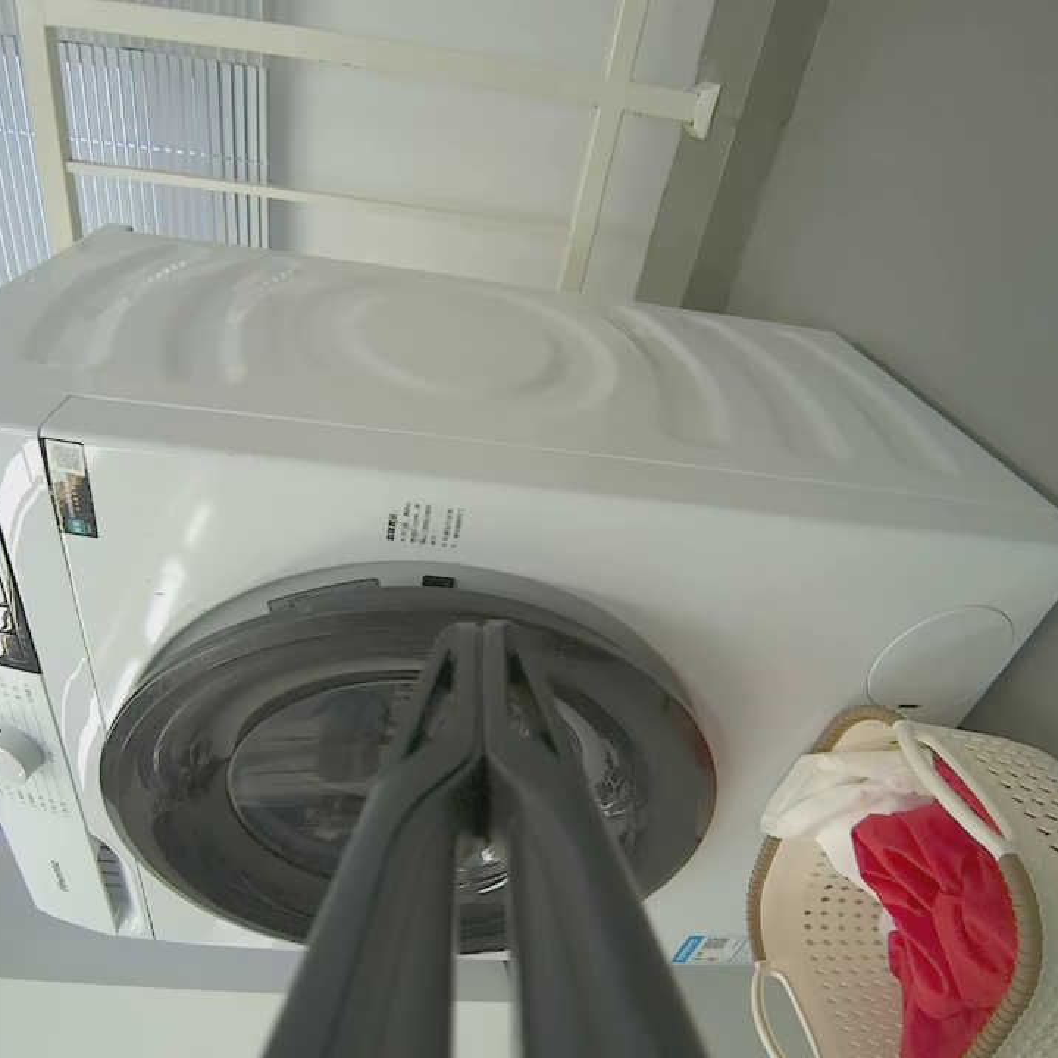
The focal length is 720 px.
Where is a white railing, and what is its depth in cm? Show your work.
Pixel: (607, 90)
Endpoints: (37, 144), (616, 144)
Apparent size = 616 − 37 = 579 px
True size ≈ 85.5 cm
Depth = focal length × true size / apparent size = 720 × 85.5 / 579 = 106.3 cm
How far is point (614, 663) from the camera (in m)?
0.456
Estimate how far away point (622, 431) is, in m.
0.508
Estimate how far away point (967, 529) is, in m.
0.455
